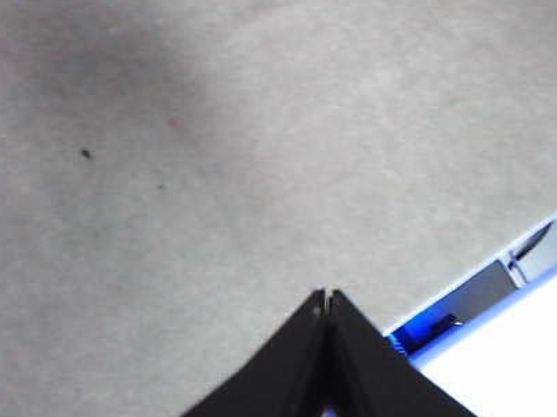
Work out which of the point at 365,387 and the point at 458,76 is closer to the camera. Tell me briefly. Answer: Going with the point at 365,387.
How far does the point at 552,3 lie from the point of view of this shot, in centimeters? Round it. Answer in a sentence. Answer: That's 36 cm.
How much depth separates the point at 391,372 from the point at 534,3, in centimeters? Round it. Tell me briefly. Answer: by 26 cm
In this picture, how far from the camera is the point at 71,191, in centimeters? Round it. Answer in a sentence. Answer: Its depth is about 31 cm.
